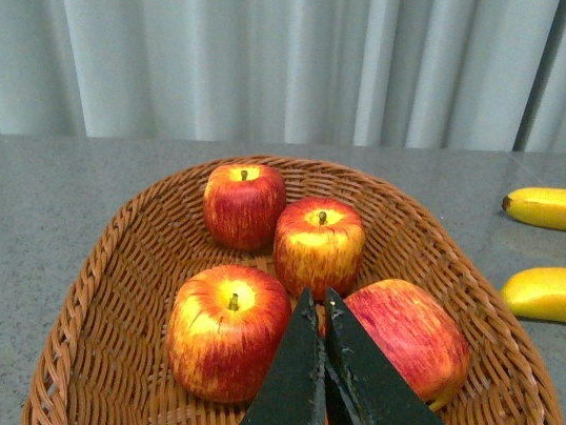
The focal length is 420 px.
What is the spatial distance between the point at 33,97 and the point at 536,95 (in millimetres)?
741

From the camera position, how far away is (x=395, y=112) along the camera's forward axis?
2.082 ft

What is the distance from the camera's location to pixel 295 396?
65mm

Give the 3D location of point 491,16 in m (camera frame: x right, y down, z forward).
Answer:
(0.281, -0.264, 0.562)

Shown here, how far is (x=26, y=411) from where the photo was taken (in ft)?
0.565

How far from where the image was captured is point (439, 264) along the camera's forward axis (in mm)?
286

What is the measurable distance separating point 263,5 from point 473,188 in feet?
1.202

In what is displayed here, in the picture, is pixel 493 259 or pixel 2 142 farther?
pixel 2 142

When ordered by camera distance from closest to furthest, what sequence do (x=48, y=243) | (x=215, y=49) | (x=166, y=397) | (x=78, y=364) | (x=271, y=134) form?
(x=78, y=364), (x=166, y=397), (x=48, y=243), (x=215, y=49), (x=271, y=134)

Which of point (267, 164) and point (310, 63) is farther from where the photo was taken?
point (310, 63)

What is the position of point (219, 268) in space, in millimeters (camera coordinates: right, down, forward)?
(-37, 32, 241)

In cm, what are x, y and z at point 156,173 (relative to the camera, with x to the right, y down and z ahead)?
(-16.0, -5.0, 52.3)

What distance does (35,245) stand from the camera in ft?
1.243

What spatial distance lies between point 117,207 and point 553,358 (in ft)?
1.336

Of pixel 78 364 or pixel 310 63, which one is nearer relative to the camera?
pixel 78 364

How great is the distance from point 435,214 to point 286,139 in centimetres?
26.5

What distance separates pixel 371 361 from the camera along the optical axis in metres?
0.074

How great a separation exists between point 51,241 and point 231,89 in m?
0.337

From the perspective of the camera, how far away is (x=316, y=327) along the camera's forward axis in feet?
0.268

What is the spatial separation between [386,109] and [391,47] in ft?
0.305

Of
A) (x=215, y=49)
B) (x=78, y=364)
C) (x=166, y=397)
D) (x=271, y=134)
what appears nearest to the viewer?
(x=78, y=364)

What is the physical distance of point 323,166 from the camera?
38.9 cm

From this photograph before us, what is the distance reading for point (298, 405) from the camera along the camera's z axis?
63 millimetres
